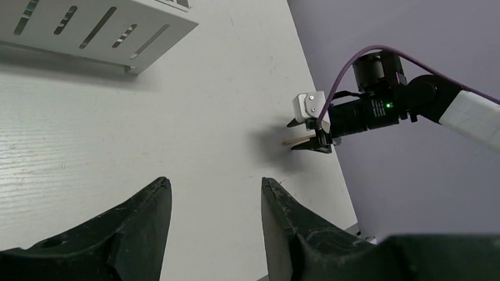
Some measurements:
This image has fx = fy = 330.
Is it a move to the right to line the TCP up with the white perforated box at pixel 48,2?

Nope.

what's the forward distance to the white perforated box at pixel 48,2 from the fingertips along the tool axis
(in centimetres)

19.5 centimetres.

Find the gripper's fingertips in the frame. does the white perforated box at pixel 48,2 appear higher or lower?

Higher.

